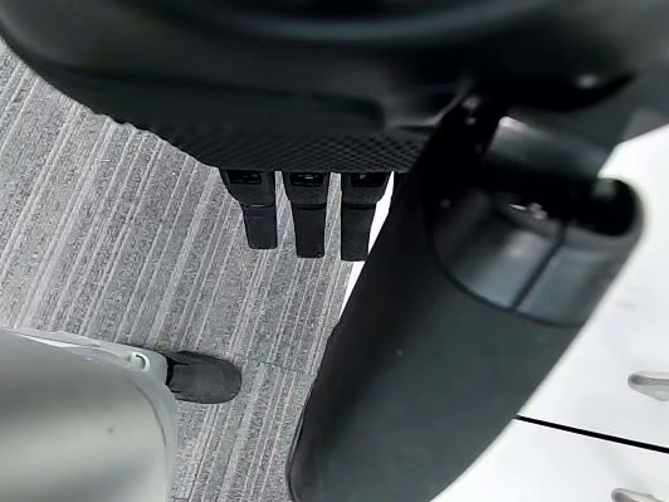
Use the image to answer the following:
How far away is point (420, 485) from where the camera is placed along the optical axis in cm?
6.9

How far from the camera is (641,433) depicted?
8.44 inches

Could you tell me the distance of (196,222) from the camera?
63.0 cm

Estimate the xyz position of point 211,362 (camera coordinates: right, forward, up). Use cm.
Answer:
(-19.2, 57.5, -17.5)

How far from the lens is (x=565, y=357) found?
0.902ft

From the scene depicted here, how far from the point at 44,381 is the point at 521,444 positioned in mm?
304

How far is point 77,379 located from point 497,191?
0.182 metres

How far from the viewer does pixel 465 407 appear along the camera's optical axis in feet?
0.192

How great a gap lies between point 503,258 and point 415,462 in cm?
4.2

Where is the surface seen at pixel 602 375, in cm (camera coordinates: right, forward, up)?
(17.9, 24.7, -8.3)

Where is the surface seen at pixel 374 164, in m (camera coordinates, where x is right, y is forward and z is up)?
(0.009, 0.085, 0.019)

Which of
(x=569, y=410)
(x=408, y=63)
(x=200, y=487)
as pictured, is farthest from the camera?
(x=200, y=487)

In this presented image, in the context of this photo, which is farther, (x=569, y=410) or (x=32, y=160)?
(x=32, y=160)

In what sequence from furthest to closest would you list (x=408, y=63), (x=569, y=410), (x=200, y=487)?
(x=200, y=487) → (x=569, y=410) → (x=408, y=63)

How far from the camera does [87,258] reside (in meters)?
0.562

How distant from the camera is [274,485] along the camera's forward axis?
1.871 ft

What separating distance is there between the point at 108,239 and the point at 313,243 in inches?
21.07

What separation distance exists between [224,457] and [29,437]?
50.0 cm

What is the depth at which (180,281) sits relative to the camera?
0.597 metres

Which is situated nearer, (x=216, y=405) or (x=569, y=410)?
(x=569, y=410)

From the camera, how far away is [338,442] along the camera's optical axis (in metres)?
0.067

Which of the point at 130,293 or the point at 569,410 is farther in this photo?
the point at 130,293

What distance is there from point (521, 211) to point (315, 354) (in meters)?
0.630
